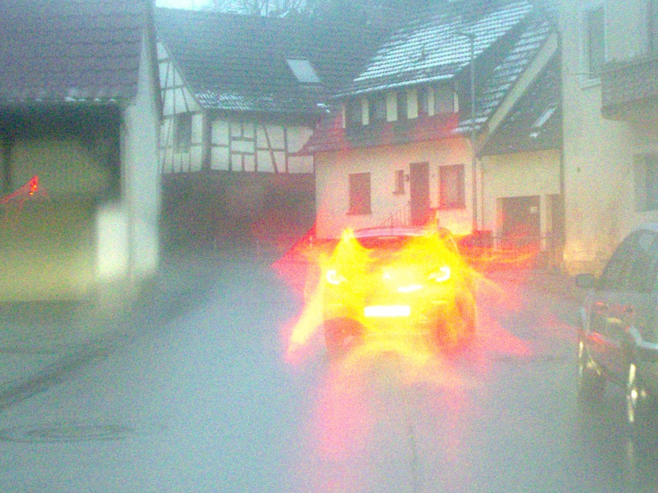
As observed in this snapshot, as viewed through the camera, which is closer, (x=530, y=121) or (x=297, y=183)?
(x=530, y=121)

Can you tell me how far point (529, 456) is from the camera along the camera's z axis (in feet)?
37.3

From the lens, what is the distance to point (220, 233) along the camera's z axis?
6196 cm

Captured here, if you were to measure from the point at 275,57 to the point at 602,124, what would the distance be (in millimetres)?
27296

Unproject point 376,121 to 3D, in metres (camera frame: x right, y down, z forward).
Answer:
(1.63, -4.25, 59.84)

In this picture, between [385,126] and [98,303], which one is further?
[385,126]

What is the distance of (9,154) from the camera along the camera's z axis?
1215 inches

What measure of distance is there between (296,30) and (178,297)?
35.0m

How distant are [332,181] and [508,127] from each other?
10.8 meters

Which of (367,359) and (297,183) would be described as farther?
(297,183)

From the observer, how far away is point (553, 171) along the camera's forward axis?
50.8 meters

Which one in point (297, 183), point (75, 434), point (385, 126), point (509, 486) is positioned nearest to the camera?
point (509, 486)

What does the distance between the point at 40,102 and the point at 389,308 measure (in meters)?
10.6

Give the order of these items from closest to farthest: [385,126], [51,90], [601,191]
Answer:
[51,90] < [601,191] < [385,126]

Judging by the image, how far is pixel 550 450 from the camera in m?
11.7

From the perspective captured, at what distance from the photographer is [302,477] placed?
10495 mm

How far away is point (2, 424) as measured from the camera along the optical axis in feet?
45.0

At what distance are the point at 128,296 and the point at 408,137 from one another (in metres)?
30.7

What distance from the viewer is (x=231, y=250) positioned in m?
62.0

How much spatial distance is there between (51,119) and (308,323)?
34.0ft

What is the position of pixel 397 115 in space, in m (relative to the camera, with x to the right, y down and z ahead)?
(2.31, -4.36, 58.57)

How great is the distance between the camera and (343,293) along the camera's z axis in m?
19.9

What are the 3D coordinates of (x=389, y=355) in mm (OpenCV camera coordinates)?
(686, 1224, 19747)
